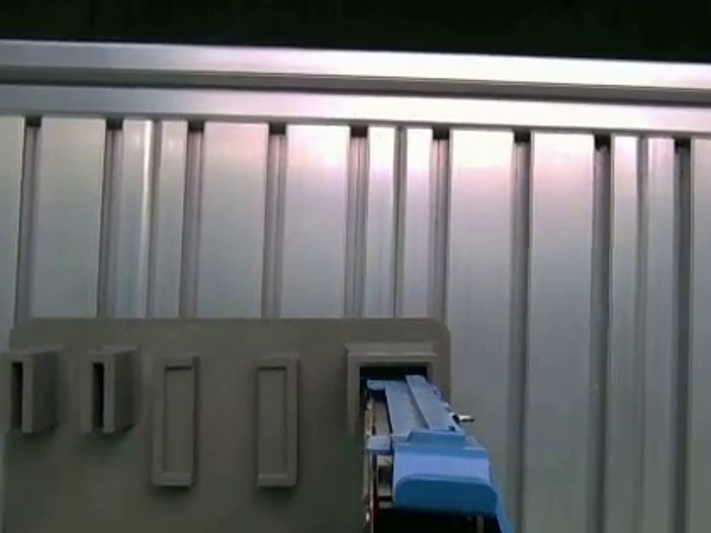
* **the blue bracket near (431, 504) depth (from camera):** 4.3 in
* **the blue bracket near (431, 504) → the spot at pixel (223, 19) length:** 46.1 in
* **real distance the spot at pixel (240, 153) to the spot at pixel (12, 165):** 4.3 in
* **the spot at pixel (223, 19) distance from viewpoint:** 45.6 in
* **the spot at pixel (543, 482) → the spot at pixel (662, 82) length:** 8.0 in
